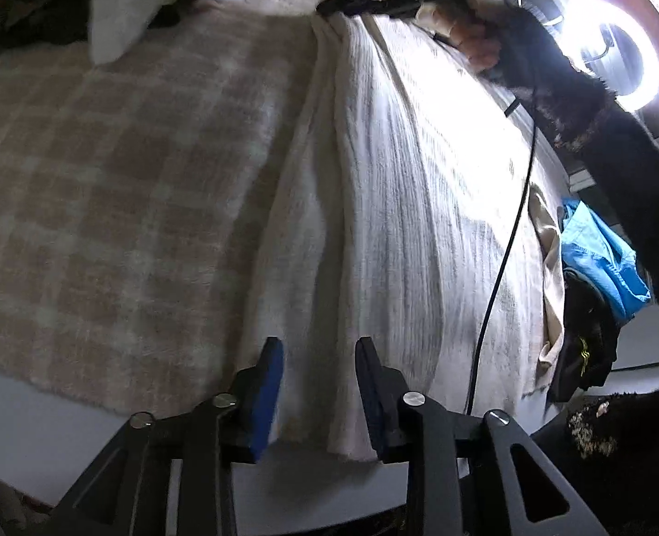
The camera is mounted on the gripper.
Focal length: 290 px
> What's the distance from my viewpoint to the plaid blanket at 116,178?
0.105 m
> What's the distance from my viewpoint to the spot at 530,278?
0.286 m
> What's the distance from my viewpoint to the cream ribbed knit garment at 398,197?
0.180 m
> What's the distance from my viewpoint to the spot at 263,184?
0.142 m
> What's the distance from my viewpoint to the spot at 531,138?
0.489 m
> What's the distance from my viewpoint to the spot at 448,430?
0.062 m
